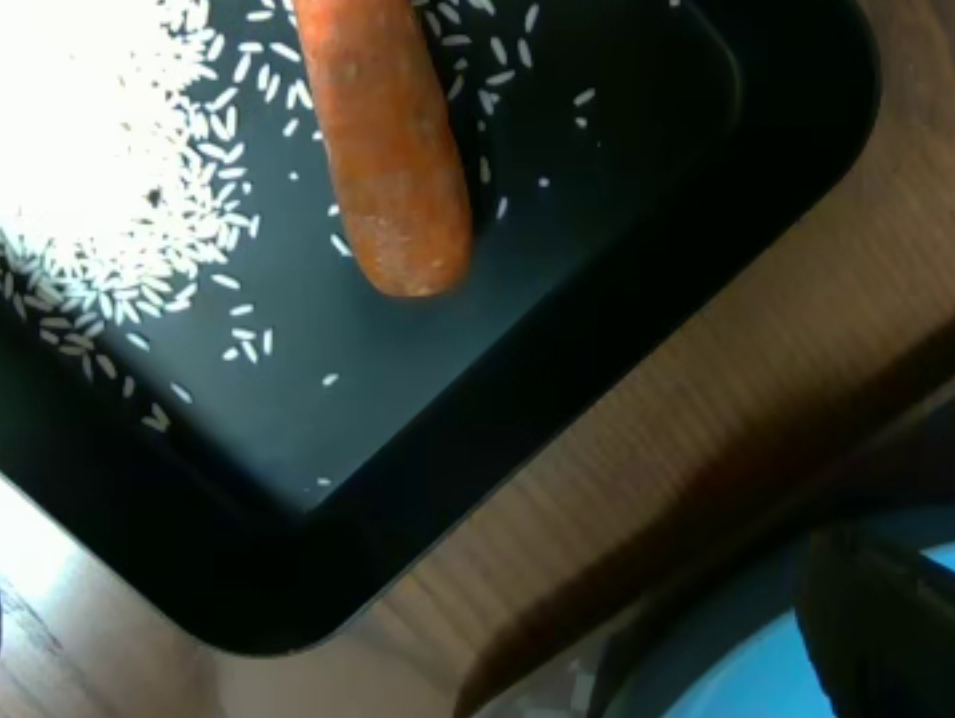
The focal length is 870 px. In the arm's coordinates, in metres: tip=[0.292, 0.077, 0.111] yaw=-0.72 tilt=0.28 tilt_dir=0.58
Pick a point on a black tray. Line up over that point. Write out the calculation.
Black tray: at (257, 561)
Spot straight below the gripper: (350, 313)
Offset right in the image ≈ -0.023 m
Offset up in the image ≈ -0.063 m
Image right, in the arm's axes = (cos(yaw), sin(yaw)) = (cos(-0.72), sin(-0.72)) = (0.752, -0.659)
Image up, in the arm's axes = (-sin(yaw), cos(yaw)) = (0.659, 0.752)
Move = offset right × image right + offset up × image up = -0.023 × (0.752, -0.659) + (-0.063) × (0.659, 0.752) = (-0.059, -0.032) m
New position = tip + move = (0.292, 0.077) + (-0.059, -0.032) = (0.233, 0.045) m
Length of the move = √((-0.059)² + (-0.032)²) = 0.067 m
Lined up before the move (within 0.02 m)? 0.067 ≥ 0.02, so no
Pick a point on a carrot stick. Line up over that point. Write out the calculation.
Carrot stick: at (380, 108)
Spot straight below the gripper: (350, 313)
Offset right in the image ≈ 0.005 m
Offset up in the image ≈ 0.049 m
Image right, in the arm's axes = (cos(yaw), sin(yaw)) = (cos(-0.72), sin(-0.72)) = (0.752, -0.659)
Image up, in the arm's axes = (-sin(yaw), cos(yaw)) = (0.659, 0.752)
Move = offset right × image right + offset up × image up = 0.005 × (0.752, -0.659) + 0.049 × (0.659, 0.752) = (0.036, 0.034) m
New position = tip + move = (0.292, 0.077) + (0.036, 0.034) = (0.328, 0.111) m
Length of the move = √(0.036² + 0.034²) = 0.050 m
Lined up before the move (within 0.02 m)? 0.050 ≥ 0.02, so no
